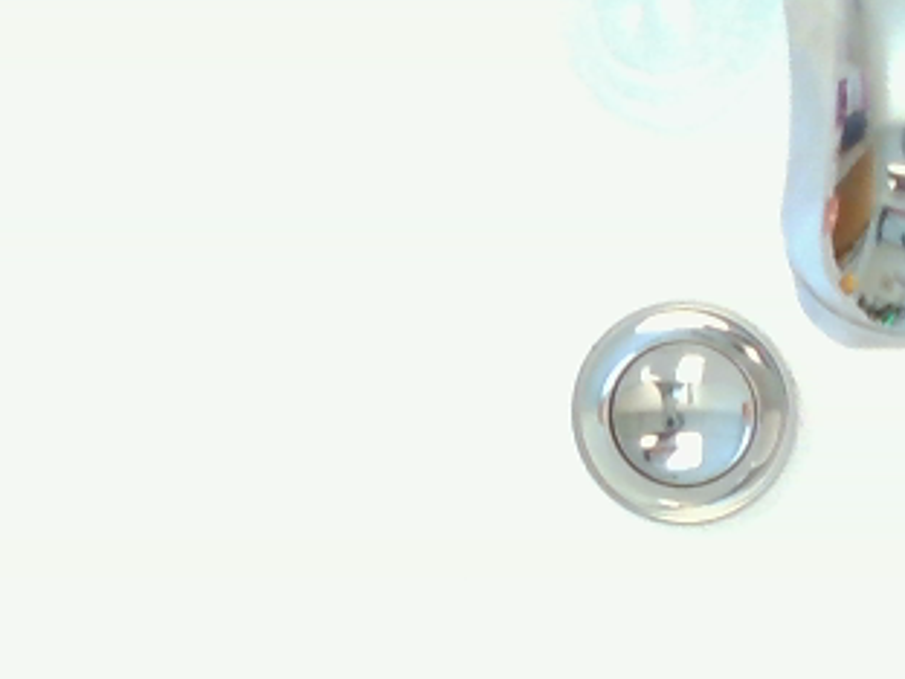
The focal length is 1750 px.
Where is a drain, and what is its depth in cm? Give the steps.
Position in the image: (686, 413)
Endpoints: (572, 413), (796, 413)
Size in pixels = 796 - 572 = 224 px
Physical size ≈ 6.0 cm
Distance = focal length * physical size / size in pixels = 1750 * 6.0 / 224 = 46.9 cm
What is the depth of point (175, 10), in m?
0.50
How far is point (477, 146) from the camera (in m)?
0.49
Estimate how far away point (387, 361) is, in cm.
48.9
